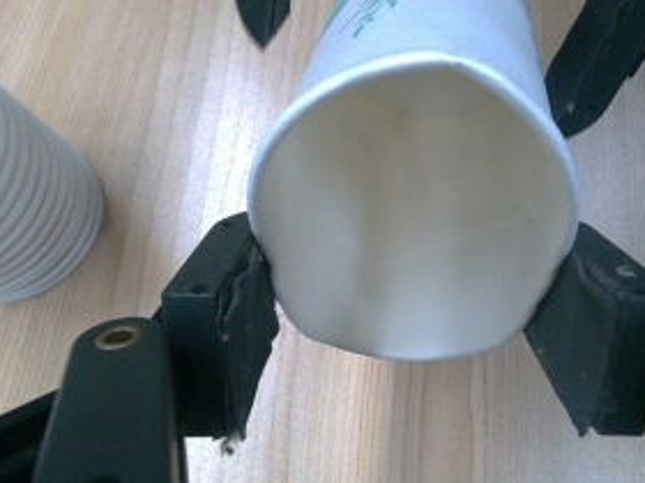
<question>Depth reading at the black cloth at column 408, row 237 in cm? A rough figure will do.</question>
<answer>Not in this picture.</answer>
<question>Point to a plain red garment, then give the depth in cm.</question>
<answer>No plain red garment visible.</answer>
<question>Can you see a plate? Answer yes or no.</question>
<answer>No.</answer>
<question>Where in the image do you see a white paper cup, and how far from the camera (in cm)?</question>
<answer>column 413, row 196, 11 centimeters</answer>
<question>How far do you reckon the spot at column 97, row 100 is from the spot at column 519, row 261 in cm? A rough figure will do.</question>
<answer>21</answer>
